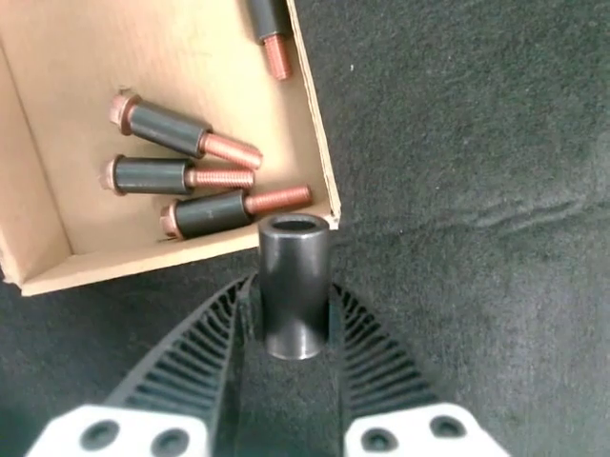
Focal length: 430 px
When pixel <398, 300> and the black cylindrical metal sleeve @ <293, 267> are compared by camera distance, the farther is pixel <398, 300>.
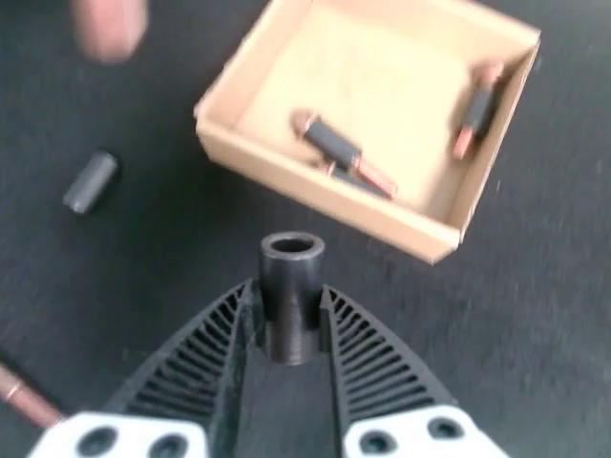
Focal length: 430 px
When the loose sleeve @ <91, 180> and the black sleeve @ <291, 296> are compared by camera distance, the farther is the loose sleeve.
